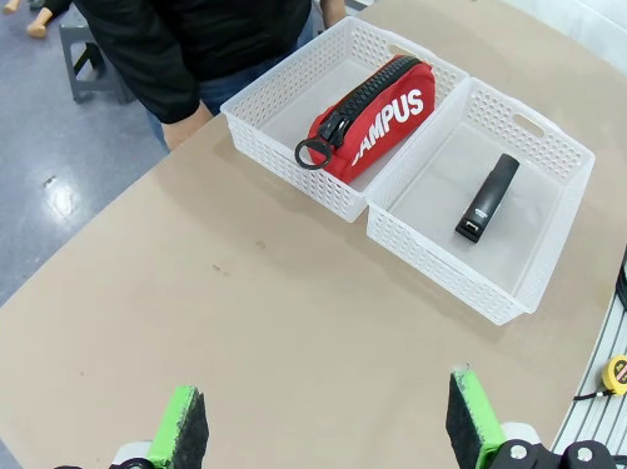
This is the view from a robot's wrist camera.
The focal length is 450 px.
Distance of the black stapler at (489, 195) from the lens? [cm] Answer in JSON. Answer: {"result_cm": 52.7}
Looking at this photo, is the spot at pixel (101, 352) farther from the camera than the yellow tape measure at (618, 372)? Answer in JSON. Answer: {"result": false}
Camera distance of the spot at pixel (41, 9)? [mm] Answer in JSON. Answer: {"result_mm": 2311}
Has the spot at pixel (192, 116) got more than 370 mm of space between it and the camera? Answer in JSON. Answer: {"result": true}
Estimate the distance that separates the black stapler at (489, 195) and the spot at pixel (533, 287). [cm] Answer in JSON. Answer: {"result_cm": 13.1}
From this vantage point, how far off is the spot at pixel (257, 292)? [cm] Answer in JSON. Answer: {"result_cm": 49.0}
